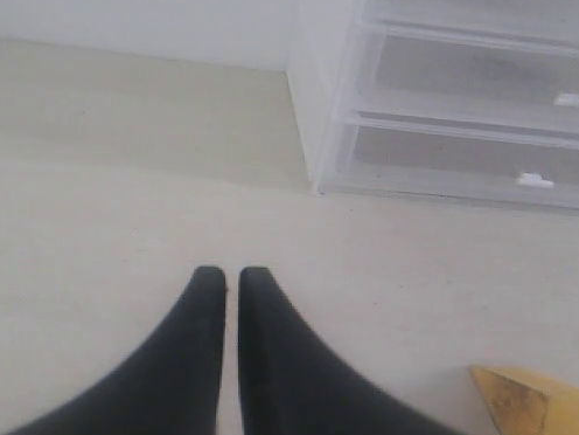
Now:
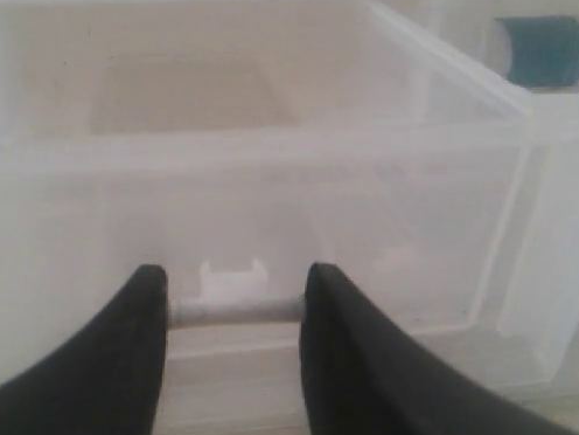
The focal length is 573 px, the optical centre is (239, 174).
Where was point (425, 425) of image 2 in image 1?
on the gripper
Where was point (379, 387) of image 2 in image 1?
on the gripper
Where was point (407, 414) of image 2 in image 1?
on the gripper
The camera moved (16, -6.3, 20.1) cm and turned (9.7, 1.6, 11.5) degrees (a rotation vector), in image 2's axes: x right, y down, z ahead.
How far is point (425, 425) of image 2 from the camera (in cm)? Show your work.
Match in image 1: it moves with the camera, so can't triangulate
Depth by eye ≈ 6.2 cm
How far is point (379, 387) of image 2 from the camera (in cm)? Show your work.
Match in image 1: it moves with the camera, so can't triangulate
Depth by eye ≈ 7.3 cm
